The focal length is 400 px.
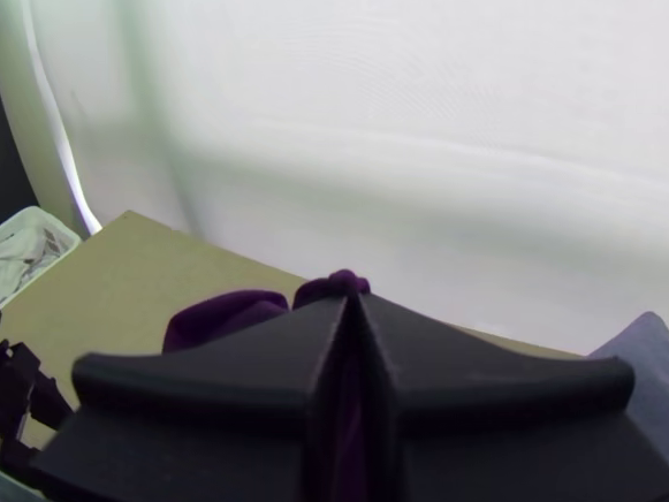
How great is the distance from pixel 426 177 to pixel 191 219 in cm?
54.1

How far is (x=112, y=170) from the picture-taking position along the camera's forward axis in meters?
0.895

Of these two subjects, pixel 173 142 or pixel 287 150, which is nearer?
pixel 287 150

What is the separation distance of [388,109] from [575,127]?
0.760ft

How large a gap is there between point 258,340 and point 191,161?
0.724 m

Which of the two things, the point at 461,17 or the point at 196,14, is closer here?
the point at 461,17

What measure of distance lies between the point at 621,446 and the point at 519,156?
0.456 meters

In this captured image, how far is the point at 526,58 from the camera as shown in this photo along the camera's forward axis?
1.152 feet

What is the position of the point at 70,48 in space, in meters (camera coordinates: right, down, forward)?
(-0.647, -0.454, 0.701)

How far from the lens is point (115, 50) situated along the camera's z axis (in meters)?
0.632

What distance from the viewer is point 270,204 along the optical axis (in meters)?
0.677

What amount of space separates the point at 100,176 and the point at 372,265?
0.802 m

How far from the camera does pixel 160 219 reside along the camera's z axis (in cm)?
89.6

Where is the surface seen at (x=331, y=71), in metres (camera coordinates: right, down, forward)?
(-0.006, -0.230, 0.474)

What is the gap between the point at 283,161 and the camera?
0.606 metres

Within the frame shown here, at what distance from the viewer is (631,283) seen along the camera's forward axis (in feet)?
1.448

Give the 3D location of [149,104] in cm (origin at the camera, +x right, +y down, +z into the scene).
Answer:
(-36.8, -27.5, 67.6)

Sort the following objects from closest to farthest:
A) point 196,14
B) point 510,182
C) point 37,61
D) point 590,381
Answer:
point 590,381, point 510,182, point 196,14, point 37,61

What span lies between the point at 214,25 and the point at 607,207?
1.985 feet

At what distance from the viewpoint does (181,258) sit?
0.682m

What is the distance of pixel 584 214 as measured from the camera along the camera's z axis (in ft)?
1.397

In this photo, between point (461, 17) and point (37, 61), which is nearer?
point (461, 17)

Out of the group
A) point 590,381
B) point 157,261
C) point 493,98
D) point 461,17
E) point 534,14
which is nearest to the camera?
point 590,381
